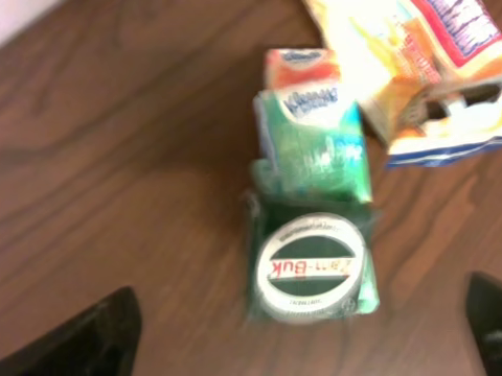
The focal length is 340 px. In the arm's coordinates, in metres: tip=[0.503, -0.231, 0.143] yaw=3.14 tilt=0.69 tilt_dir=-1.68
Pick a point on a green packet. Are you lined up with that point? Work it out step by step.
Green packet: pixel (311, 285)
Going straight down, the gripper lands at: (278, 295)
Error right in the image ~ 0.018 m
Error up in the image ~ 0.005 m
Image right, in the arm's axes = (cos(yaw), sin(yaw)) = (cos(3.14), sin(3.14)) = (-1.000, 0.002)
Image up, in the arm's axes = (-sin(yaw), cos(yaw)) = (-0.002, -1.000)
Move = error right * image right + error up * image up = 0.018 * (-1.000, 0.002) + 0.005 * (-0.002, -1.000) = (-0.018, -0.005) m
New position = tip + move = (0.503, -0.231) + (-0.018, -0.005) = (0.485, -0.236) m
Distance to move = sqrt((-0.018)**2 + (-0.005)**2) = 0.019 m
Lined up (within 0.02 m)? 0.019 < 0.02, so yes
